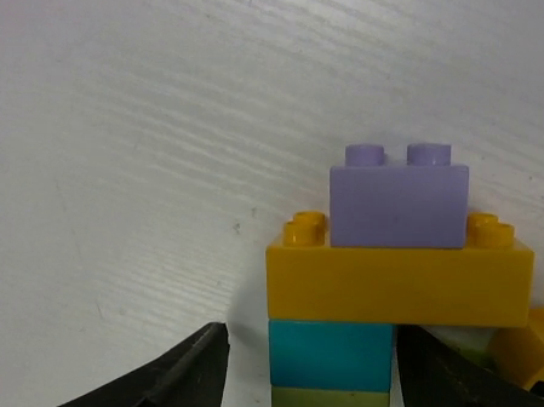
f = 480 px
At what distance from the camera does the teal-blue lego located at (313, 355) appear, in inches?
4.8 in.

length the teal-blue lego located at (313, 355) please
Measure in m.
About 0.031 m, I think.

